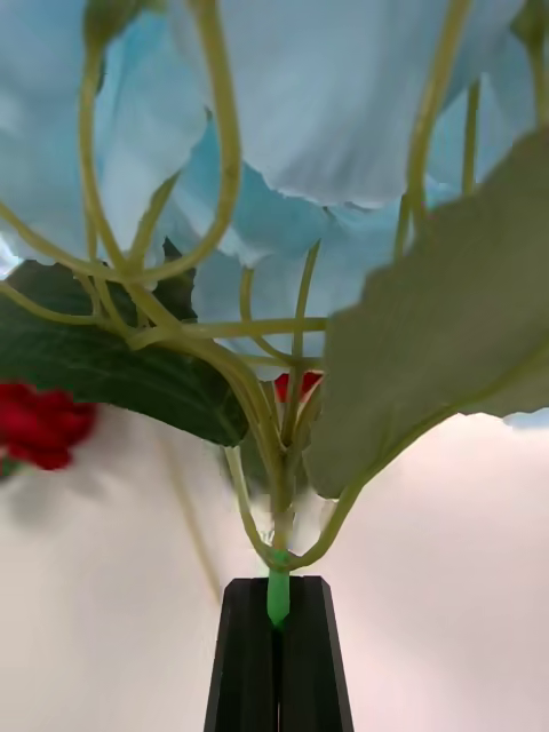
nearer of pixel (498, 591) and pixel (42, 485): pixel (498, 591)
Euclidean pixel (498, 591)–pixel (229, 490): 16 cm
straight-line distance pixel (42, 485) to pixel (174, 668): 17 cm
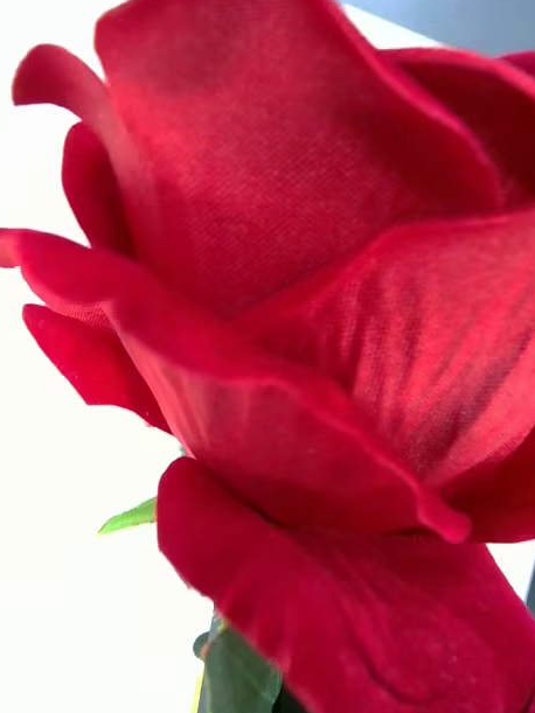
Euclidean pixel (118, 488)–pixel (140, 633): 11 cm
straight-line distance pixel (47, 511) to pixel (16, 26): 28 cm
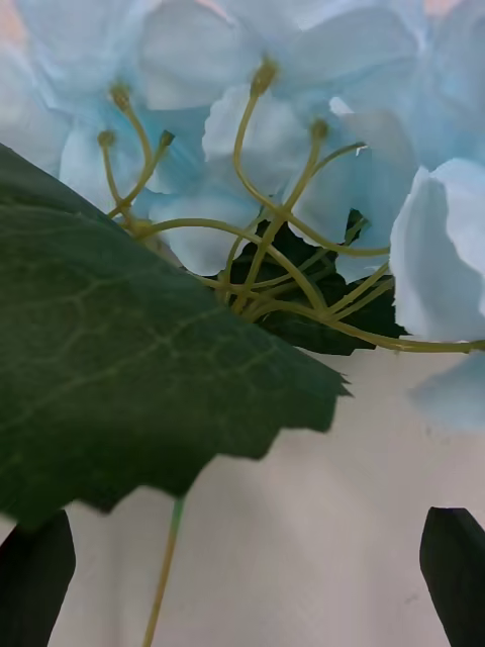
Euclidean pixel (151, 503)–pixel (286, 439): 6 cm
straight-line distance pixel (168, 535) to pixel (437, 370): 12 cm
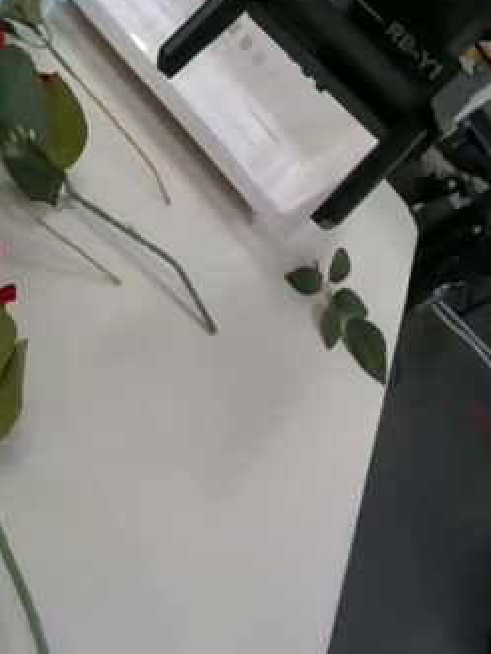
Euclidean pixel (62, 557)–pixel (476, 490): 244 cm
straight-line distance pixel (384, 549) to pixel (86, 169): 174 cm
